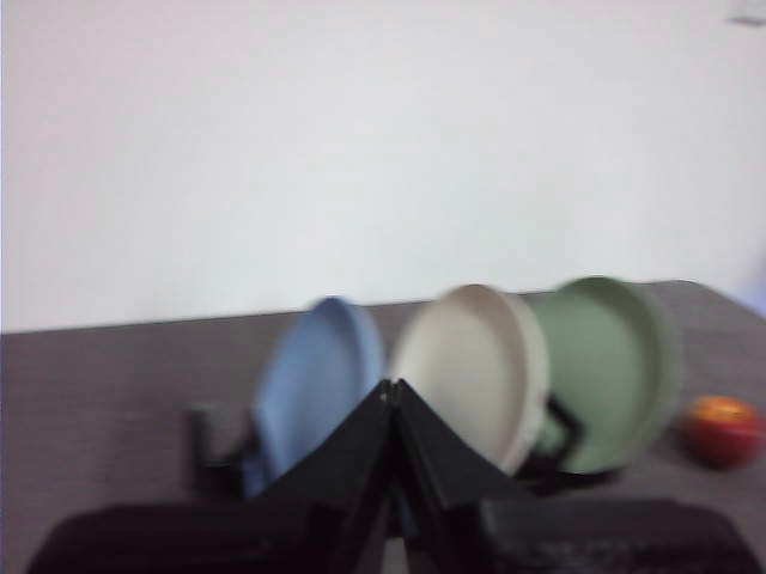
Query: In the approach direction, what's the distance between the fingertips and the yellow plate at column 473, row 372?
[a] 18.7 centimeters
[b] 9.9 centimeters
[c] 5.2 centimeters
[d] 35.6 centimeters
Result: d
Query: Tell me if the yellow plate at column 473, row 372 is further right than the fingers.
[a] No
[b] Yes
Result: b
